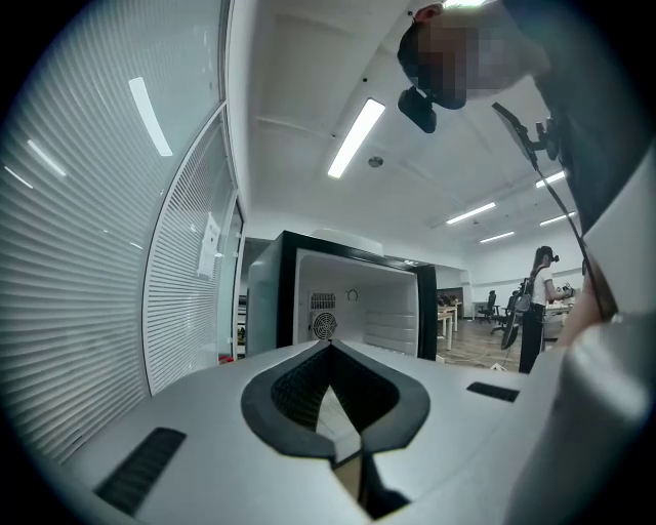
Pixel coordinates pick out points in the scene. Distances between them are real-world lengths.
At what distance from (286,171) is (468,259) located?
6.679 meters

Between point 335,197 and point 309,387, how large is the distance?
3.602 m

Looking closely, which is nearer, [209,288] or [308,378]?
[308,378]

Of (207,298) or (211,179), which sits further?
(207,298)

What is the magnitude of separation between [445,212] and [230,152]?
4778 millimetres

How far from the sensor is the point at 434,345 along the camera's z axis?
14.41 inches

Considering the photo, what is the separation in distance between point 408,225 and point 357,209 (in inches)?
64.19

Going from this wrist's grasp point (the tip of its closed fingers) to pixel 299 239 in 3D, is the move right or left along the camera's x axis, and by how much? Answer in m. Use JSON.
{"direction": "left", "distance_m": 0.047}

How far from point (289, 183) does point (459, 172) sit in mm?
3483

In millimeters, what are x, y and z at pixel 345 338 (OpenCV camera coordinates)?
(64, 253, 498)

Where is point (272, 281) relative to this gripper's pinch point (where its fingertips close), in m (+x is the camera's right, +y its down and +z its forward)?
(-0.087, -0.030, 0.105)

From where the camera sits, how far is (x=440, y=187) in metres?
2.748

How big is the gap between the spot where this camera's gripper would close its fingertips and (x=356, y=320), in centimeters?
45.8

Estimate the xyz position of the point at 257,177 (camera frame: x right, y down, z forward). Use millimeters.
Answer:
(-1301, -1637, 2542)

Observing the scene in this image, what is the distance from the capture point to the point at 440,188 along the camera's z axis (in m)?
2.771

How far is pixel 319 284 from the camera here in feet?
1.533

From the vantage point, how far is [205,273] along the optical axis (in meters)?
1.073

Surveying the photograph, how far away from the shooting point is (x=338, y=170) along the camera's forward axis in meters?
2.019

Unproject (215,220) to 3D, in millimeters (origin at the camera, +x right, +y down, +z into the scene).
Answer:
(-1005, -399, 1196)

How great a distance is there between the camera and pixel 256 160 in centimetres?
219.4

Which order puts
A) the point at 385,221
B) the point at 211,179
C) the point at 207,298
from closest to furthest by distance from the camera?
the point at 211,179 → the point at 207,298 → the point at 385,221

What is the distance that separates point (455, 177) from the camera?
2419mm

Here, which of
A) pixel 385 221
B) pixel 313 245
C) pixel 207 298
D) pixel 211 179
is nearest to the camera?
pixel 313 245

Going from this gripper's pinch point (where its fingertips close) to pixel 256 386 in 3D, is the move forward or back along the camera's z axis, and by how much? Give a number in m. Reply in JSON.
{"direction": "back", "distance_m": 0.056}

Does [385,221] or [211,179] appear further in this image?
[385,221]

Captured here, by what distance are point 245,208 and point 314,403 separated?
2.648 m

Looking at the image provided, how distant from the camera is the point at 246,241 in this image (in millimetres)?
2713
